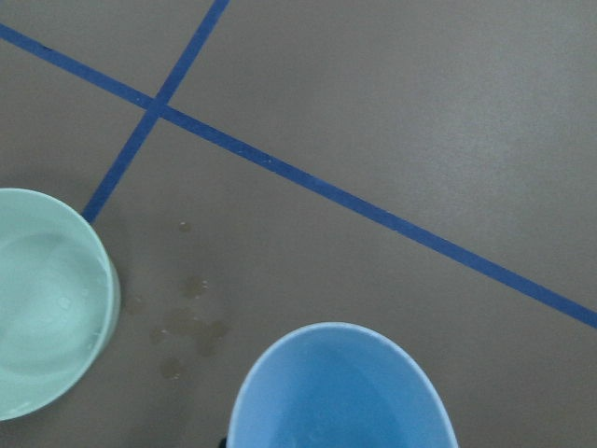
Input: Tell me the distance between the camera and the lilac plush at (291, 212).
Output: The camera can't see the lilac plush from here.
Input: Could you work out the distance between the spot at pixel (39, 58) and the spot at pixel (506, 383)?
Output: Somewhere around 36.5 cm.
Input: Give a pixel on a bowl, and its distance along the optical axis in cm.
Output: (47, 308), 24.9 cm
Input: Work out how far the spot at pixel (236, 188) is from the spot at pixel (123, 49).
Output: Estimated: 11.5 cm.
